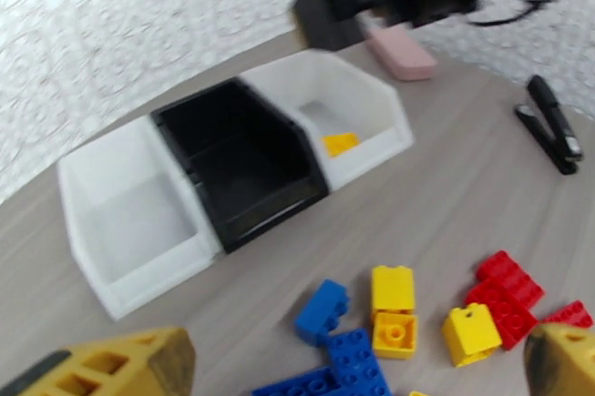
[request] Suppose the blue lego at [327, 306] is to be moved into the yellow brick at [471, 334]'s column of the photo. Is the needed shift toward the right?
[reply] yes
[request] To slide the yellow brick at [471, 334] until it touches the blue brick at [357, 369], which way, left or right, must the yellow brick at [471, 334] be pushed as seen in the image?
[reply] left
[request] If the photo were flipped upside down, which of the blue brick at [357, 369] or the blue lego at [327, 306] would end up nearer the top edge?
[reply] the blue brick
